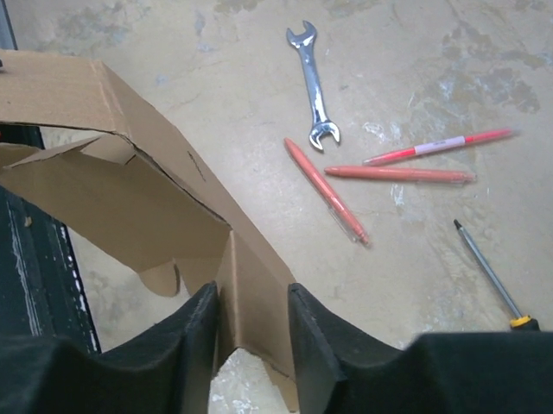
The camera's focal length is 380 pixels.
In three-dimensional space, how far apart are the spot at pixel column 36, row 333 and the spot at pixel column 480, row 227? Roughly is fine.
48 centimetres
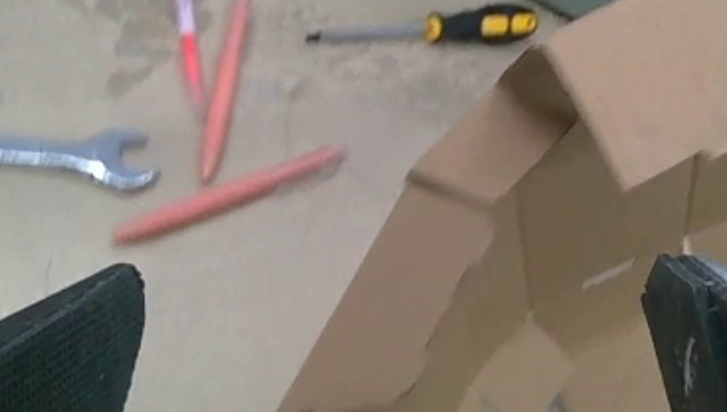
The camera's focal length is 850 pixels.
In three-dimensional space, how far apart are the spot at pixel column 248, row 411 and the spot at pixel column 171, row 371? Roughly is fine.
4 centimetres
